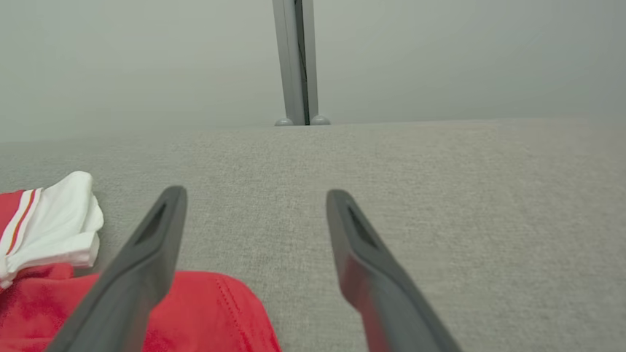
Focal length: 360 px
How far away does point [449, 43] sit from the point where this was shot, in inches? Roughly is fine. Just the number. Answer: 24
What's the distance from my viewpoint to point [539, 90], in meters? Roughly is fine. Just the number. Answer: 0.63
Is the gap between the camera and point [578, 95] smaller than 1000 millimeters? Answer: Yes.
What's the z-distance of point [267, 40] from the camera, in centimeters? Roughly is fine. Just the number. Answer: 61
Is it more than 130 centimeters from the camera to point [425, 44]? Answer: No.
